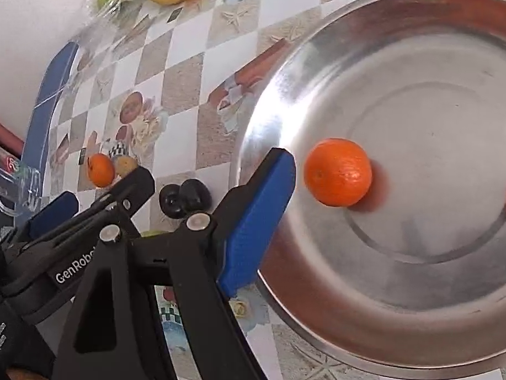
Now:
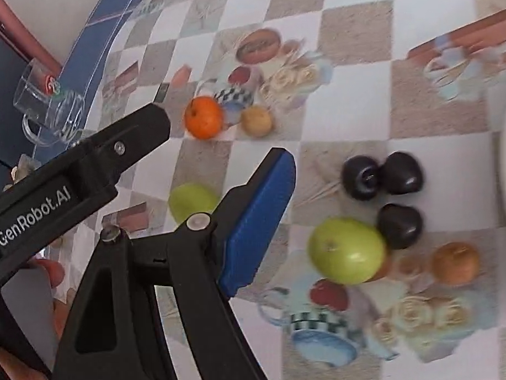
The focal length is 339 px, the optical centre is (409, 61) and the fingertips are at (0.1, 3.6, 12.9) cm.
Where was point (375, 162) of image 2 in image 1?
[177, 188]
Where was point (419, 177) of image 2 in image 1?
[203, 197]
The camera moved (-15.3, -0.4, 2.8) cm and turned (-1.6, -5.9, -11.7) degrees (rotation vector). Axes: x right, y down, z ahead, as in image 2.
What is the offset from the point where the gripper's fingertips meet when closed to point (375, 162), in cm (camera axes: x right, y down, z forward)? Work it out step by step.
In image 1: (177, 188)
Lens distortion: too large to triangulate
Depth ≈ 19.4 cm
Right of the camera = (x − centre x) × depth / focal length = (375 − 409) × 19.4 / 339 = -1.9 cm
Down from the camera = (y − centre y) × depth / focal length = (162 − 61) × 19.4 / 339 = 5.8 cm
Offset = (right, down, depth) − fingertips = (-1.9, 5.8, 19.4) − (0.1, 3.6, 12.9) = (-2.0, 2.2, 6.5) cm
Is that point where the fingertips would close? no
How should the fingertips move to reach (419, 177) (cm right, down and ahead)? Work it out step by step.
In image 1: (203, 197)
Lens distortion: too large to triangulate
Depth ≈ 18.6 cm
Right of the camera ≈ 0.5 cm
Down from the camera ≈ 6.6 cm
Offset = (right, down, depth) − fingertips = (0.5, 6.6, 18.6) − (0.1, 3.6, 12.9) = (0.4, 3.0, 5.7) cm
Is that point where the fingertips would close? no
